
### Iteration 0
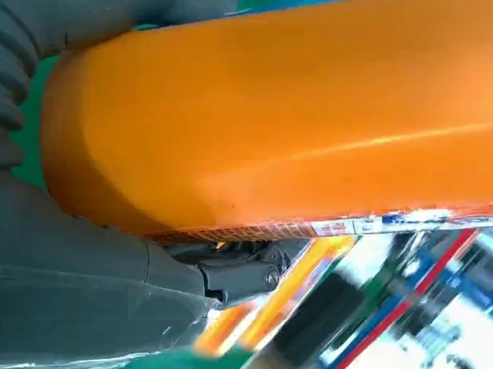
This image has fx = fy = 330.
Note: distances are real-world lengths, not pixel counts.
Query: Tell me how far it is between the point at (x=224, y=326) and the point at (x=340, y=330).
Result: ~0.472 m.
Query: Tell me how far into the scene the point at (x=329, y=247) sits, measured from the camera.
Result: ~0.481 m.
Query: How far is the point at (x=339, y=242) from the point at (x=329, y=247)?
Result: ~0.018 m.

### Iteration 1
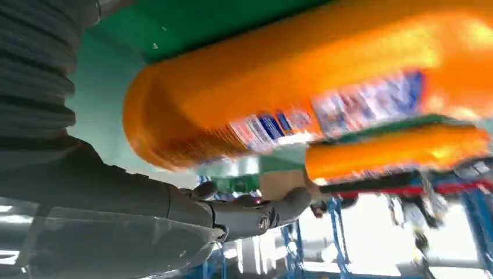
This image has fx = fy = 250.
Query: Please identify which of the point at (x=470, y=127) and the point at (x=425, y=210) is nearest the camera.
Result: The point at (x=470, y=127).
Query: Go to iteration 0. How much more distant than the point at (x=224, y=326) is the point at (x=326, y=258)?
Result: ~0.100 m.
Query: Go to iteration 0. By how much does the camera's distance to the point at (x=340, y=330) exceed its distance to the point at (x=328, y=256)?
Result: ~0.268 m.
